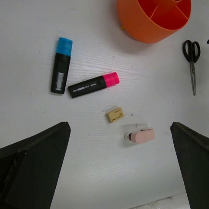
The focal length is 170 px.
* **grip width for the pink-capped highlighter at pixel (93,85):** 0.03 m.
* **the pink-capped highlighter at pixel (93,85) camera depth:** 0.34 m.
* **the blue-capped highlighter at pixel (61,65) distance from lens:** 0.31 m.
